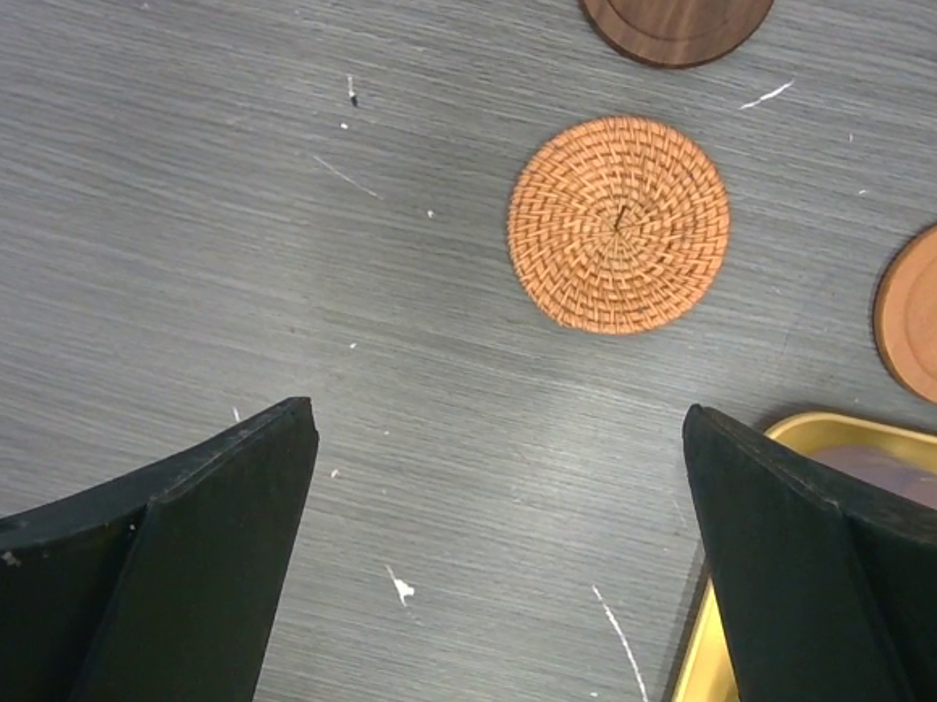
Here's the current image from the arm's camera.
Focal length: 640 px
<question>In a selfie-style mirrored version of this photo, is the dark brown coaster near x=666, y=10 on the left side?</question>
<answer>yes</answer>
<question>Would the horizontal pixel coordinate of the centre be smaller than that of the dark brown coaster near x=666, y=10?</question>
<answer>yes</answer>
